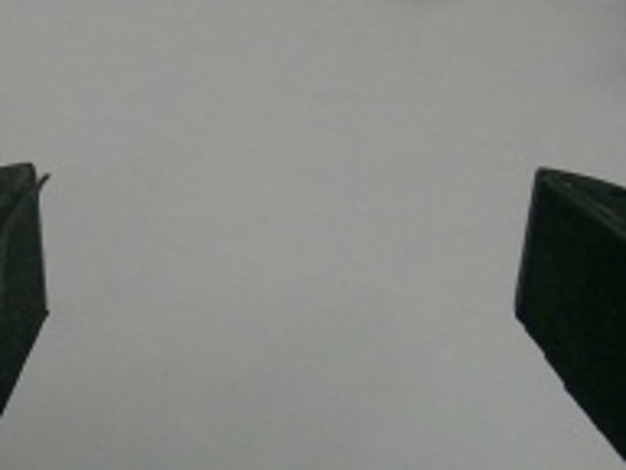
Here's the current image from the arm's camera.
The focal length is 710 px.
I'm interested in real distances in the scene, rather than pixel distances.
What is the direct line distance between the spot at pixel (252, 468) and the spot at pixel (405, 135)?

15.3 centimetres

I want to know how far the spot at pixel (412, 89) is from the spot at pixel (471, 458).

16.3 centimetres

How far does the camera sit from the spot at pixel (396, 151)?

27.5 centimetres

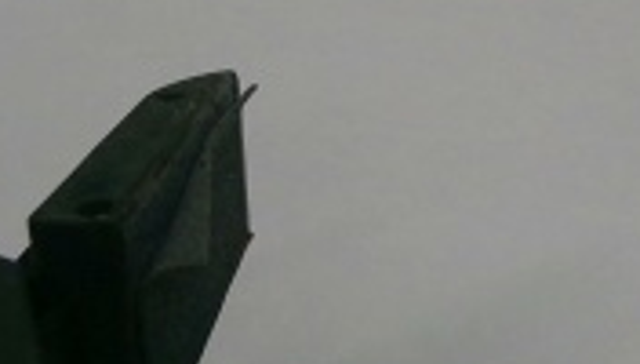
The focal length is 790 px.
What is the direct line distance between the spot at pixel (441, 23) and the spot at pixel (460, 300)?

11.0 centimetres

I want to know how far the spot at pixel (412, 245) is from the spot at pixel (303, 9).

10.0 centimetres

How far does the camera sit from the spot at pixel (303, 9)?

26.4 centimetres

